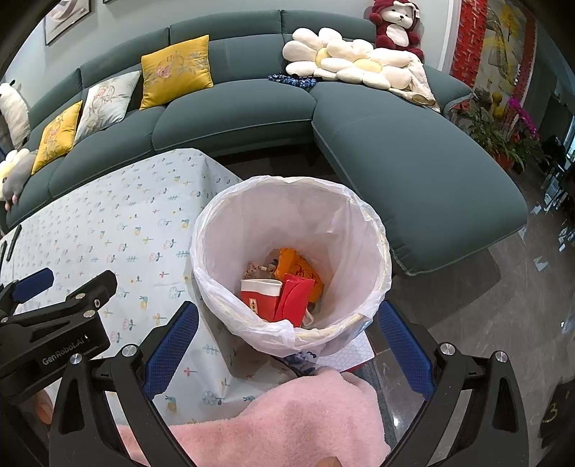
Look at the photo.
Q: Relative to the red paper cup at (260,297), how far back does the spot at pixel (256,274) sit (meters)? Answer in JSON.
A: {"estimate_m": 0.056}
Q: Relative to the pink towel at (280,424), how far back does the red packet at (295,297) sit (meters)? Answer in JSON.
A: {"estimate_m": 0.207}
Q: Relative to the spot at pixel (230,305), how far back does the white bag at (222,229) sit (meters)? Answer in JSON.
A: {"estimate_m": 0.107}
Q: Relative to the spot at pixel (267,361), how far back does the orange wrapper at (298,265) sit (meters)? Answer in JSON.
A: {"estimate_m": 0.168}
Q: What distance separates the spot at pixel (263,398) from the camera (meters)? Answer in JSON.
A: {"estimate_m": 0.174}
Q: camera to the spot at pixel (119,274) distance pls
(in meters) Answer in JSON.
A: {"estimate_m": 0.267}
